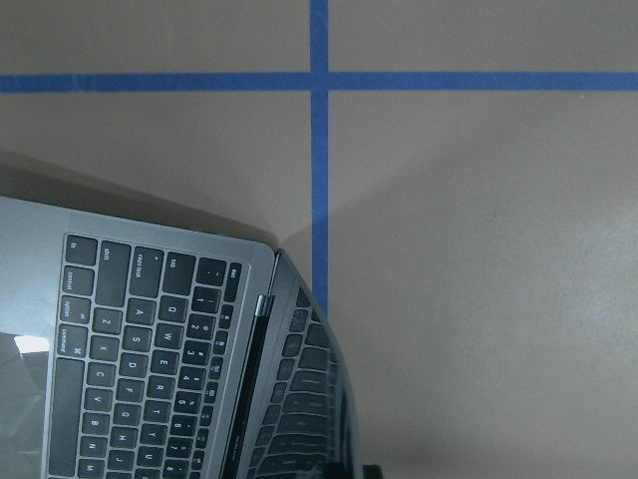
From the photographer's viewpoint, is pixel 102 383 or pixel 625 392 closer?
pixel 102 383

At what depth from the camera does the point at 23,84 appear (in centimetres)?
26.1

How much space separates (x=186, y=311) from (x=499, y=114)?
21.0cm

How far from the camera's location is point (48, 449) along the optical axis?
283 mm

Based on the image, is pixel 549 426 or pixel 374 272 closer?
pixel 374 272

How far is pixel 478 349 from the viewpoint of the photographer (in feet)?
1.006

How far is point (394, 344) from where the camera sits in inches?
12.06

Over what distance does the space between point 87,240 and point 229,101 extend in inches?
4.29

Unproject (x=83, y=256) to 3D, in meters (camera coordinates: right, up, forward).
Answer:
(-0.127, -0.008, 0.249)

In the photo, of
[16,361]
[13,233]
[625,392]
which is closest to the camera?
[13,233]

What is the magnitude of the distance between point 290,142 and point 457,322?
0.157 m

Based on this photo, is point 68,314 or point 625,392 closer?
point 68,314

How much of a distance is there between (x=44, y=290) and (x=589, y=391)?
13.74 inches

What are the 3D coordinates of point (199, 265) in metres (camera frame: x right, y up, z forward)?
(-0.066, -0.014, 0.256)

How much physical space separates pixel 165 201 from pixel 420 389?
0.682 ft

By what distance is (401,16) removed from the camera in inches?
9.78

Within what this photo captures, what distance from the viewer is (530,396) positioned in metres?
0.317

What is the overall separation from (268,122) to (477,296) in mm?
169

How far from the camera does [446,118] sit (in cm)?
26.3

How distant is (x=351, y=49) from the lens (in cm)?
25.4

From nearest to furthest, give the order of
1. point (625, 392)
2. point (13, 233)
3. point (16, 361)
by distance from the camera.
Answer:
1. point (13, 233)
2. point (16, 361)
3. point (625, 392)

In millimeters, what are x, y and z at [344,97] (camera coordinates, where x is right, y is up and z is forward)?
(14, 81, 261)

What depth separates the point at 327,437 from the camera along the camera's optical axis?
0.176 meters
